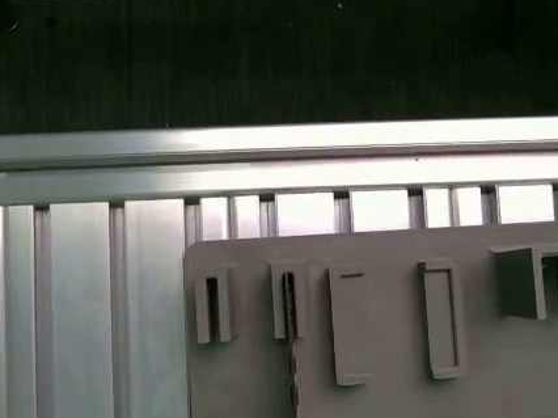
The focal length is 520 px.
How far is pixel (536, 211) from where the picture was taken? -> Roughly 276 mm from the viewpoint.
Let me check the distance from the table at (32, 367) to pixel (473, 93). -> That's roughly 1082 mm.
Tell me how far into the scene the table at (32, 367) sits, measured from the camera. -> Approximately 263 mm.
